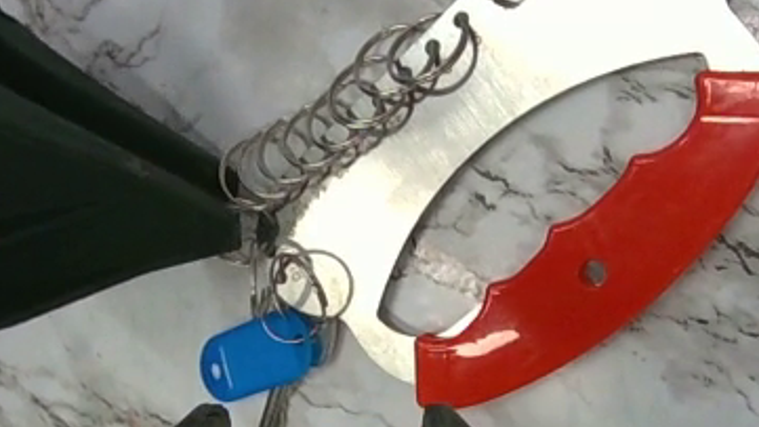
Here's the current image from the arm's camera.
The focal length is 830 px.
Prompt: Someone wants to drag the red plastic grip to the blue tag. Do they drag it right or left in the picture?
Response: Left.

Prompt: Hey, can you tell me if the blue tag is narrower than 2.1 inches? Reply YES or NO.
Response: YES.

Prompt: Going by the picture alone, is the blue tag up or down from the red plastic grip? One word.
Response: Down.

